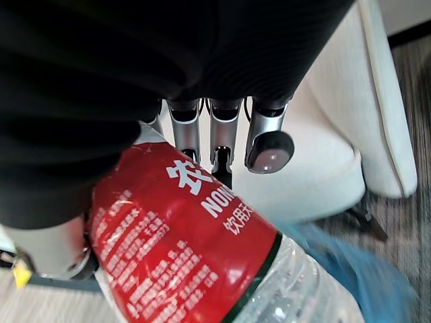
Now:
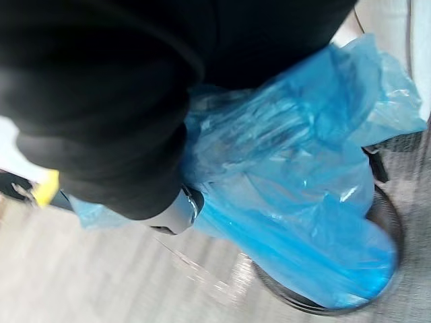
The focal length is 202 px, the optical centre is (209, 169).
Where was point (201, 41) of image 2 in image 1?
on the gripper
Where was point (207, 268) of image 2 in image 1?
out of view
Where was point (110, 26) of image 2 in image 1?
on the gripper
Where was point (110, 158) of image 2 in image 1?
on the gripper
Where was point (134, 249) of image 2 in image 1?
out of view
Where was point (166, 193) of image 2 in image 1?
on the gripper
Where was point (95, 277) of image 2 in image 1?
out of view
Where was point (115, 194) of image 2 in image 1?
on the gripper
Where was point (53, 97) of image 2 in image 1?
on the gripper
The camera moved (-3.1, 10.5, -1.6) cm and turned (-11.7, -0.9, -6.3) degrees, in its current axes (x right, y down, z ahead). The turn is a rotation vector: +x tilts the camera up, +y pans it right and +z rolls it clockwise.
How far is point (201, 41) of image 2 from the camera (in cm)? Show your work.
Same point in image 1: it moves with the camera, so can't triangulate
Estimated depth ≈ 5.1 cm
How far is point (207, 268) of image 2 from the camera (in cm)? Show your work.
Same point in image 1: out of view, so can't triangulate
Estimated depth ≈ 68.2 cm
